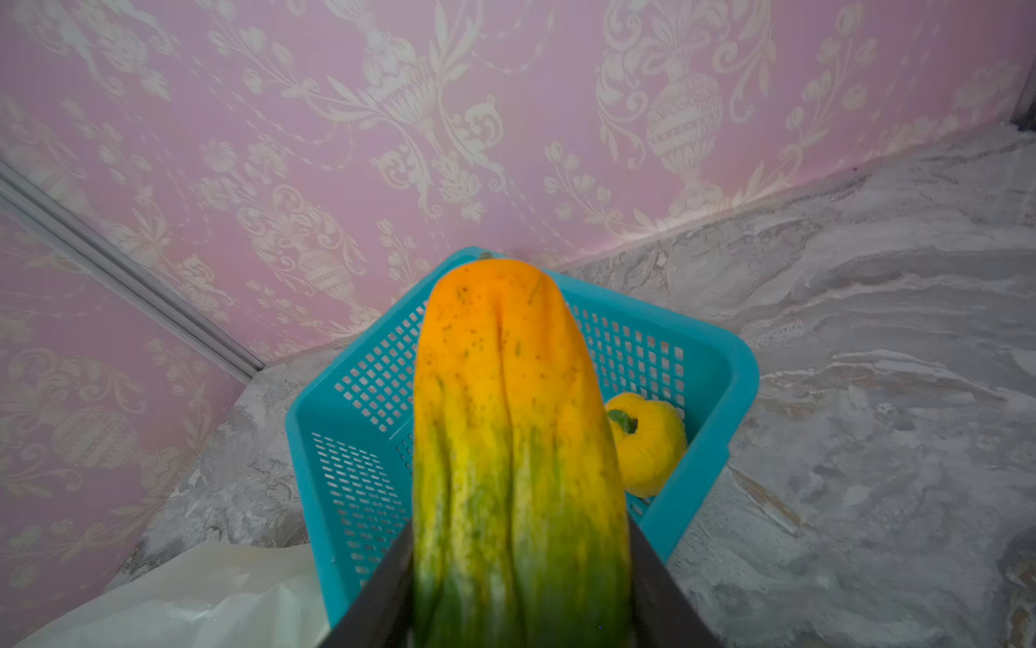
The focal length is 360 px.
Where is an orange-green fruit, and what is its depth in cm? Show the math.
Location: (519, 500)
Edges: (414, 455), (615, 453)
Apparent size = √((615 - 414)² + (455 - 453)²) = 201 px
Real size ≈ 4.0 cm
Distance from the camera = focal length · real size / apparent size = 360 · 4.0 / 201 = 7.2 cm
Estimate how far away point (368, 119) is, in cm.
43.5
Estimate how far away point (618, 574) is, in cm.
6.6
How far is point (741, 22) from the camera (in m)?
0.348
